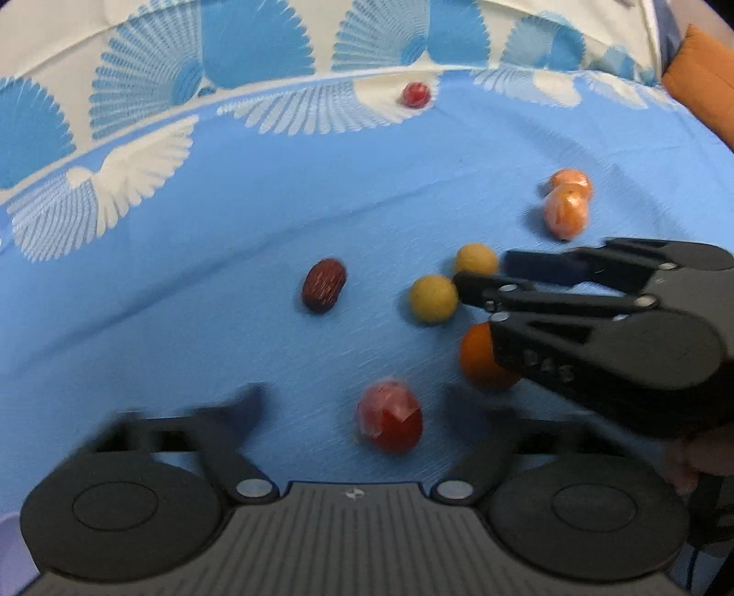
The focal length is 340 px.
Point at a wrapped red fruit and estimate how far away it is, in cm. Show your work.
Position in the image: (390, 421)
Edges: (359, 425), (421, 411)
Size in pixels = √((421 - 359)² + (425 - 411)²) = 64 px
Real size ≈ 2.7 cm
Depth = focal length × real size / size in pixels = 340 × 2.7 / 64 = 14.3 cm
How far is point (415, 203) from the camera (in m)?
0.23
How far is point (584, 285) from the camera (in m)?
0.19
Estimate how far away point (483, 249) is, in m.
0.19
